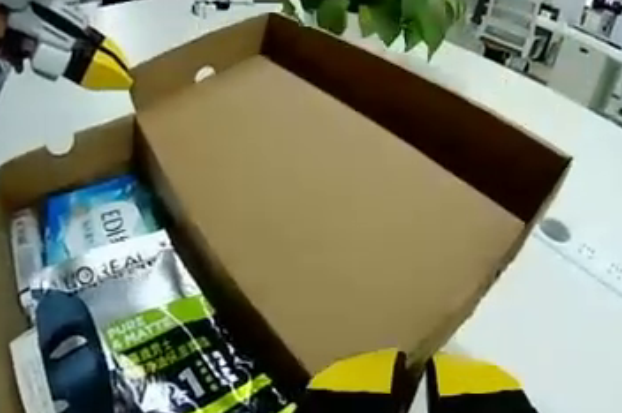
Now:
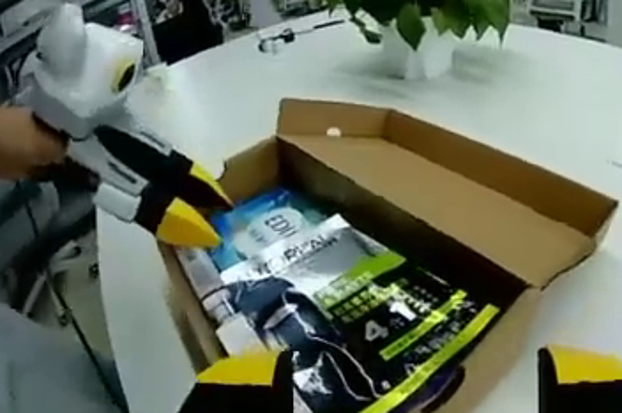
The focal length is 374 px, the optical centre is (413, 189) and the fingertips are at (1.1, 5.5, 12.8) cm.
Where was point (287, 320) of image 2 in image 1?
[72, 354]
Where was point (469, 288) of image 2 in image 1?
[274, 373]
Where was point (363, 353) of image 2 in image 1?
out of view
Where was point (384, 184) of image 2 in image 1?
[206, 204]
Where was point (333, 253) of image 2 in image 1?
[144, 279]
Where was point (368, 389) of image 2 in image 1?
out of view
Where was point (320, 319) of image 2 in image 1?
[103, 366]
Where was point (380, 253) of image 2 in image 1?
[191, 295]
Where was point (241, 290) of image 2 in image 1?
[40, 300]
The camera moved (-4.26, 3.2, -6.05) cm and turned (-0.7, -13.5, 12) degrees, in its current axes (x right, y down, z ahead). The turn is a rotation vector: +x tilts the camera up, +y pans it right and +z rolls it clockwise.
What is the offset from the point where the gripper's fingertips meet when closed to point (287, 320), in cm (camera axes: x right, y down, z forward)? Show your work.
In image 1: (72, 354)
Lens distortion: too large to triangulate
Depth ≈ 20.7 cm
Right of the camera ≈ -7.7 cm
Down from the camera ≈ 8.0 cm
Offset = (right, down, depth) − fingertips = (-7.7, 8.0, 20.7) − (1.1, 5.5, 12.8) = (-8.8, 2.5, 7.9) cm
Between the fingers? no
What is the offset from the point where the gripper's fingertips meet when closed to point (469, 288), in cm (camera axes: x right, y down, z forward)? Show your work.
In image 1: (274, 373)
Lens distortion: too large to triangulate
Depth ≈ 22.4 cm
Right of the camera ≈ 3.4 cm
Down from the camera ≈ 6.2 cm
Offset = (right, down, depth) − fingertips = (3.4, 6.2, 22.4) − (1.1, 5.5, 12.8) = (2.3, 0.7, 9.6) cm
Between the fingers? no
